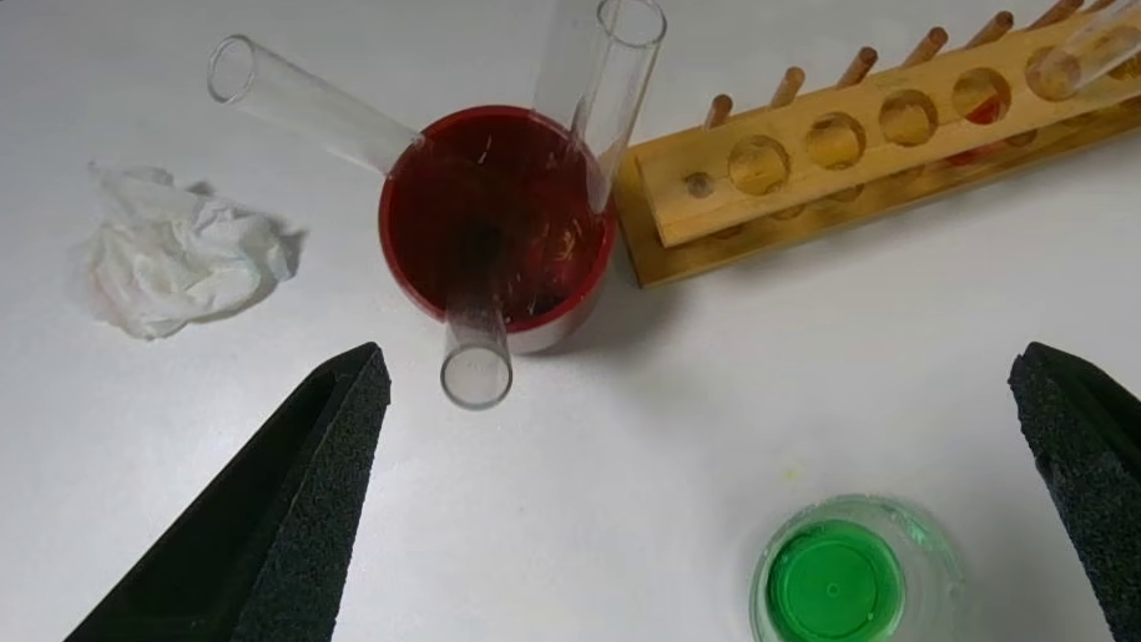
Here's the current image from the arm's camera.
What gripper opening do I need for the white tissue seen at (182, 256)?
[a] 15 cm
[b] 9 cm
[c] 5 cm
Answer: b
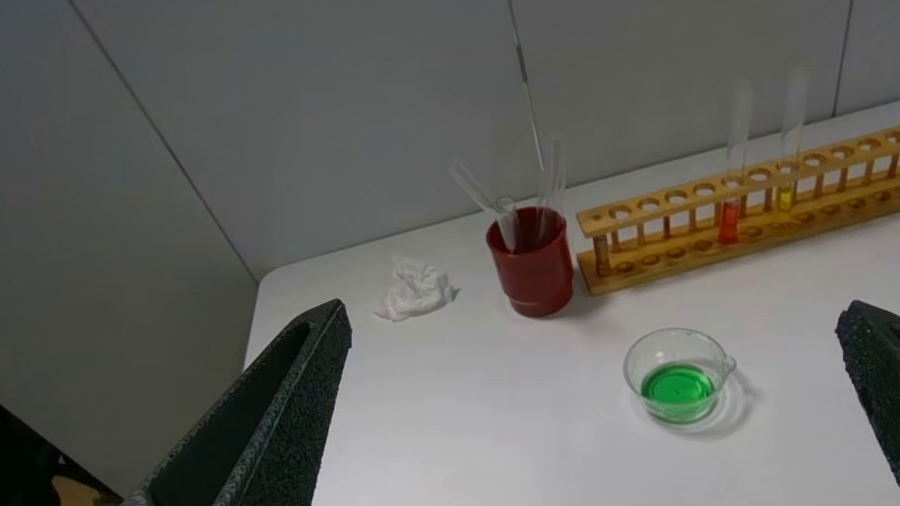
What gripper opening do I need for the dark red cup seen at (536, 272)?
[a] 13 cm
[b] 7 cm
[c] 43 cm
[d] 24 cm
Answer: b
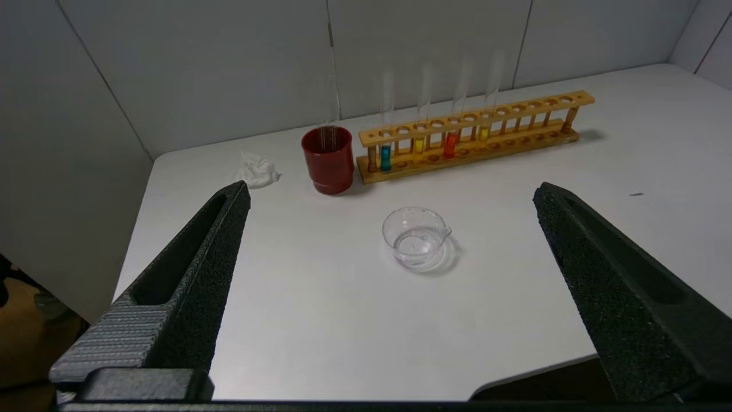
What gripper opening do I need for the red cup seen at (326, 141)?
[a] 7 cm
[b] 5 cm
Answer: a
